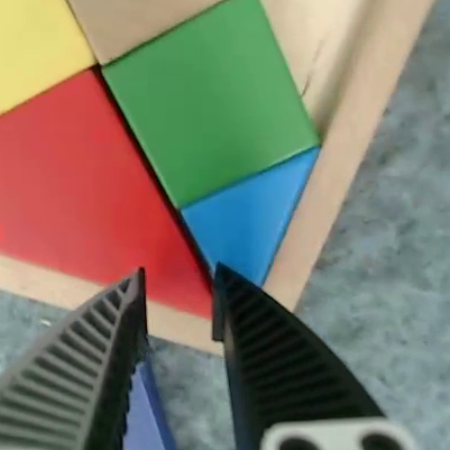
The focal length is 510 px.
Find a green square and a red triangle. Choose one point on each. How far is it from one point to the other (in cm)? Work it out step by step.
Green square: at (208, 98), depth ≈ 10.8 cm
Red triangle: at (35, 192), depth ≈ 11.7 cm
Gap across the image ≈ 4.4 cm
Depth gap = 11.7 − 10.8 = 0.9 cm
Distance = √(gap across the image² + depth gap²) = √(4.4² + 0.9²) = 4.5 cm
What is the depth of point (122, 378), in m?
0.10
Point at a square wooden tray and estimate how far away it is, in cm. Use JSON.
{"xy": [363, 136], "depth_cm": 11.0}
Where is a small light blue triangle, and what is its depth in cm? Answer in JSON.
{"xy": [253, 216], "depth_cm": 11.6}
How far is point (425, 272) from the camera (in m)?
0.13
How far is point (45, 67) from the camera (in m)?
0.11
